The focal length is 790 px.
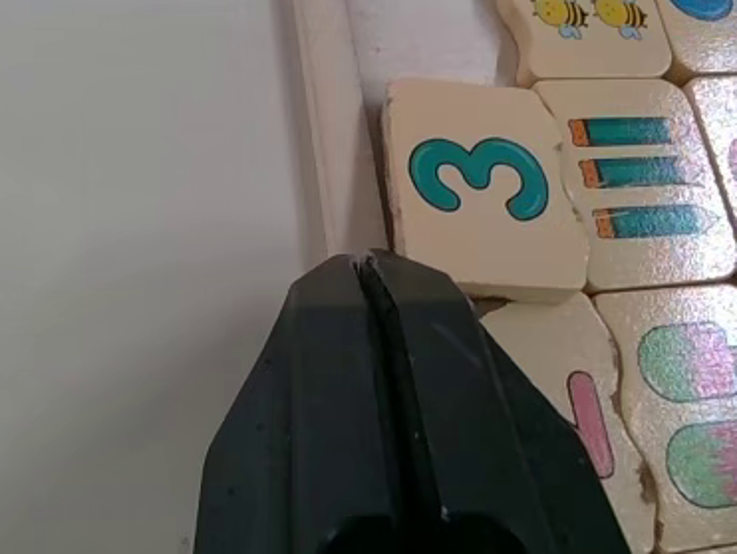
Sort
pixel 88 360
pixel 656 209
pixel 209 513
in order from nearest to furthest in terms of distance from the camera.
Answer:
pixel 209 513 → pixel 88 360 → pixel 656 209

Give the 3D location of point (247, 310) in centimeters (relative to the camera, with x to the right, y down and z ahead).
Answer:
(-1.7, 0.5, 10.9)

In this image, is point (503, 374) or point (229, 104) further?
point (229, 104)

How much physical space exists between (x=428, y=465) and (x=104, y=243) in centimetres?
6.2

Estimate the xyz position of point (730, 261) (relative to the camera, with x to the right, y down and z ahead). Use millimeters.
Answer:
(56, -3, 128)

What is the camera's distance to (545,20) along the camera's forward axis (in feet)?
0.441

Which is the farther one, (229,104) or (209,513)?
(229,104)

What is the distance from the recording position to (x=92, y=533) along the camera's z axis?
96mm

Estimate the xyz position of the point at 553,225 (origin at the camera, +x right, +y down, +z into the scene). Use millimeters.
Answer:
(27, -8, 119)

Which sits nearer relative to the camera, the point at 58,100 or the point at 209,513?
the point at 209,513

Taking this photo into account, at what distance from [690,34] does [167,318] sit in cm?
10.4

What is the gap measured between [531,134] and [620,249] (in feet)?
0.073

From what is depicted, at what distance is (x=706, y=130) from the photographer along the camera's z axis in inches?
5.31

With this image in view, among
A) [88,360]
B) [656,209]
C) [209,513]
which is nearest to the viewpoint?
[209,513]

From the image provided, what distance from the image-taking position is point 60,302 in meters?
0.102

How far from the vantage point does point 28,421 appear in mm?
97

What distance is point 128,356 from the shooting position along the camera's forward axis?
10.3 centimetres

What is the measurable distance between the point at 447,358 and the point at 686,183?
74mm

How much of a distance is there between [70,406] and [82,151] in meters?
0.036

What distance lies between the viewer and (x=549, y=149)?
12.5cm

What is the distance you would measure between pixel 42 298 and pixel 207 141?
3.3 cm

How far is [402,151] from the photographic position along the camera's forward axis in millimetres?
118

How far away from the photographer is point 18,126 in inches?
4.25
